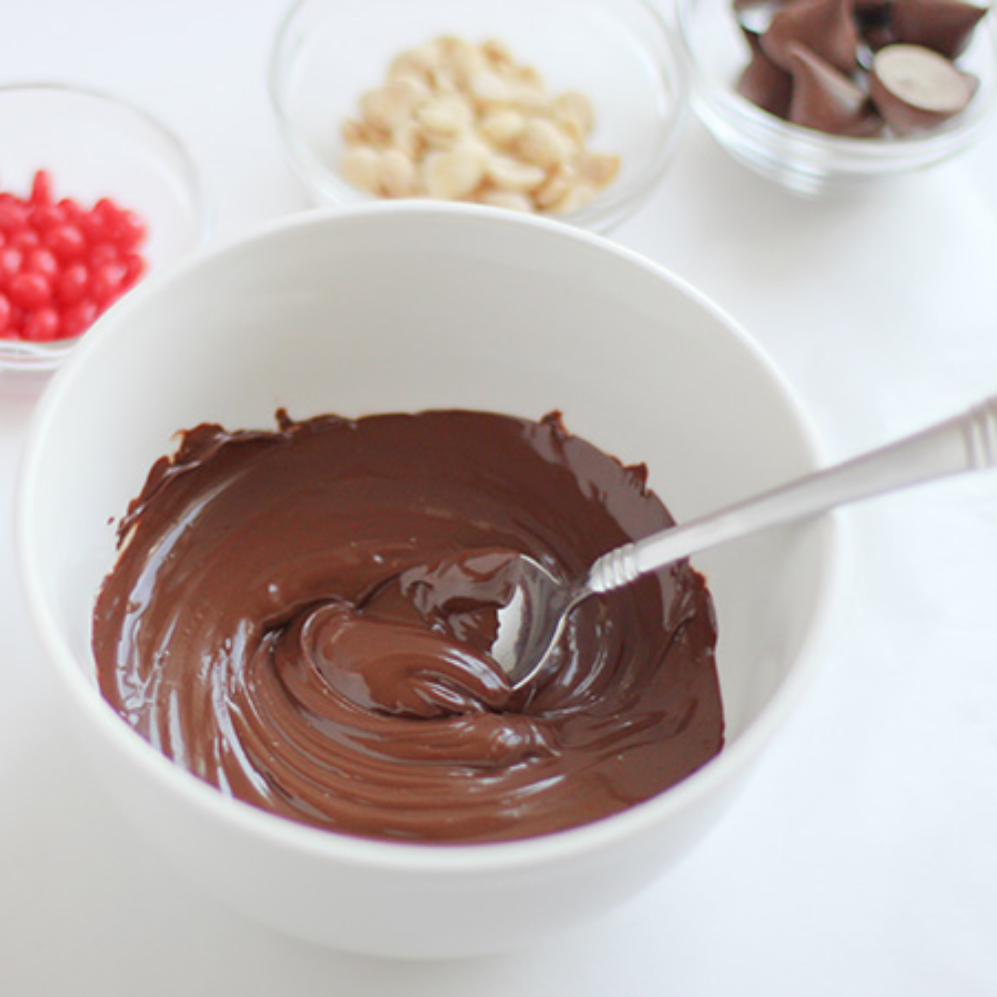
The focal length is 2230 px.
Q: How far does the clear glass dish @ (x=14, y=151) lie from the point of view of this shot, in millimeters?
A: approximately 553 mm
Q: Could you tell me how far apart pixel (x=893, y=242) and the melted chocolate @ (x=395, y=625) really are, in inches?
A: approximately 7.6 in
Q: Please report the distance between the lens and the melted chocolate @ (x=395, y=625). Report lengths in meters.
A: approximately 0.443 m
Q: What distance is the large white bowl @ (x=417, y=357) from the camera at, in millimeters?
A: approximately 467 mm
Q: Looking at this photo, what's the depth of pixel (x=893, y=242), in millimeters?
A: approximately 553 mm
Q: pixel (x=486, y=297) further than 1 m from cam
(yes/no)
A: no
